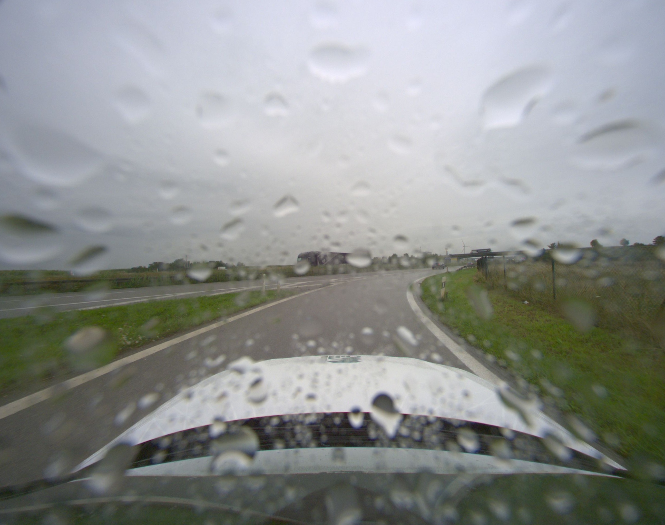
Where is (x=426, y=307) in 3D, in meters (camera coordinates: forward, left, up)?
(8.59, -3.09, -1.58)

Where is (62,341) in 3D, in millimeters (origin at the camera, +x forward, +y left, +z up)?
(5480, 6040, -1751)

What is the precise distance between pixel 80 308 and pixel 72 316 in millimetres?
2149

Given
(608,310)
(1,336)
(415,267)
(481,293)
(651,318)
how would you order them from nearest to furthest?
(651,318)
(608,310)
(1,336)
(481,293)
(415,267)

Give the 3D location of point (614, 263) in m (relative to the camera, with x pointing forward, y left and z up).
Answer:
(31.68, -35.29, -0.34)

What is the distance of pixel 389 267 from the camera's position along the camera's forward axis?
51.9 meters

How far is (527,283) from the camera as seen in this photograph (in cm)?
894

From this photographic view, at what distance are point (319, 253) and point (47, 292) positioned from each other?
35438 millimetres

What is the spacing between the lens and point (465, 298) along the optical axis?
10.3m

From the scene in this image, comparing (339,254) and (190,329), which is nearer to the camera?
(190,329)

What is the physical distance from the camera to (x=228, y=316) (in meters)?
7.03

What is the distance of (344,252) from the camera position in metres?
53.0

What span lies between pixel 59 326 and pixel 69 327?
0.33 m

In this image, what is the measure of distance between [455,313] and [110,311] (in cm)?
1054

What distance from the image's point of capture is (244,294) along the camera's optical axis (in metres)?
11.5

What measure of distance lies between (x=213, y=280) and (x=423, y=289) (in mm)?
18805

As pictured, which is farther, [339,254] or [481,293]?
[339,254]

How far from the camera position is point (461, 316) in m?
6.79

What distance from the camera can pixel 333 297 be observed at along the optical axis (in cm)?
1094

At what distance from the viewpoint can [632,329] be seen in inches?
182

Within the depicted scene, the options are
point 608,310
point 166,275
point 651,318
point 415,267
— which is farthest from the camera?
point 415,267

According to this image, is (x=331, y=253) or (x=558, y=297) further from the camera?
(x=331, y=253)

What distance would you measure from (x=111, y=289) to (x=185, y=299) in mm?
11756
